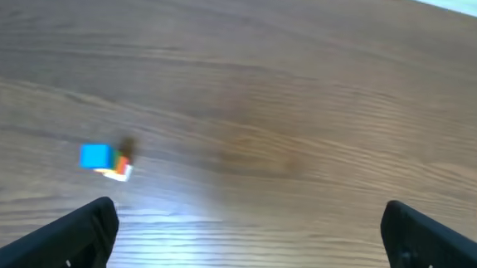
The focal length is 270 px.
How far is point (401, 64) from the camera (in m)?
0.582
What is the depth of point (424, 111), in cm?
56.4
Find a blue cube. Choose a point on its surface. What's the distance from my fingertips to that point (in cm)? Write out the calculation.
Where the fingertips would meet: pixel (248, 213), depth ≈ 9.9 cm
Blue cube: pixel (96, 158), depth ≈ 30.8 cm
Forward = object depth − fingertip depth = 30.8 − 9.9 = 20.9 cm
Right of the fingertips ≈ -17.2 cm
Down from the fingertips ≈ 0.3 cm
Straight-line distance = √(forward² + right² + down²) = √(20.9² + (-17.2)² + 0.3²) = 27.1 cm
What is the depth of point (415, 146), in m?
0.540
